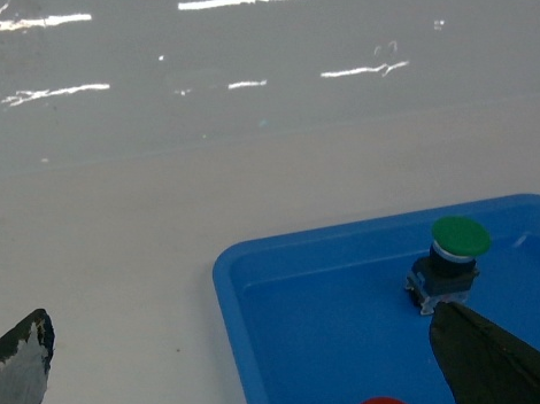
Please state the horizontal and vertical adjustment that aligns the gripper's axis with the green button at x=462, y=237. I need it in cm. Right: 17.2cm; down: 10.6cm
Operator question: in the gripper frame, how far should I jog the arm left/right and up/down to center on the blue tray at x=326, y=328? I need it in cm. Right: 8.6cm; down: 18.7cm
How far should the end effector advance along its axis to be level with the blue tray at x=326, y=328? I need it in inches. About 7.6in
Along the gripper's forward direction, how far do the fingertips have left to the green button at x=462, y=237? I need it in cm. About 19.8cm
